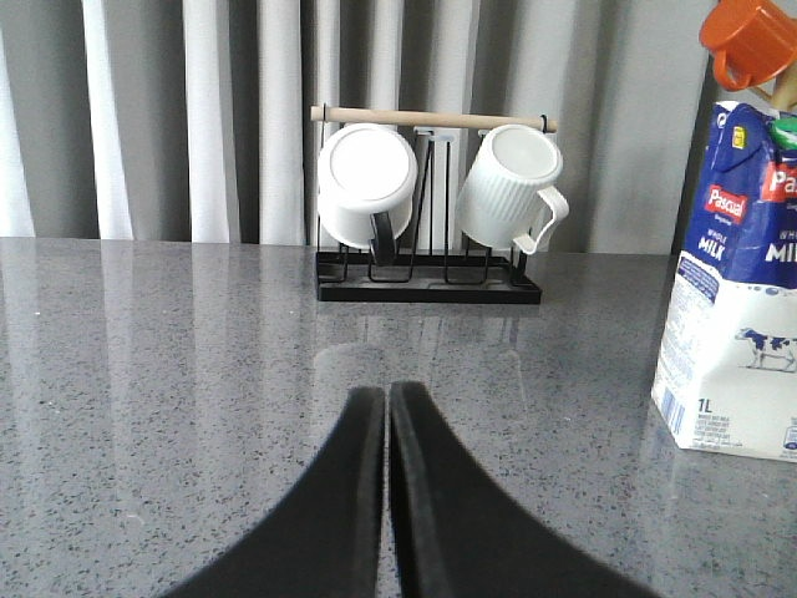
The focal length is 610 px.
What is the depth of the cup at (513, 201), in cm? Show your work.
Real span ≈ 11.6 cm
Edges: (493, 247), (544, 136)
Span in the image = √((544 - 493)² + (247 - 136)²) = 122 px
Depth = focal length · real span / span in the image = 610 · 11.6 / 122 = 58.0 cm
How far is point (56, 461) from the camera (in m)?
0.324
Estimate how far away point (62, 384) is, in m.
0.402
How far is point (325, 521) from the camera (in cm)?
7.0
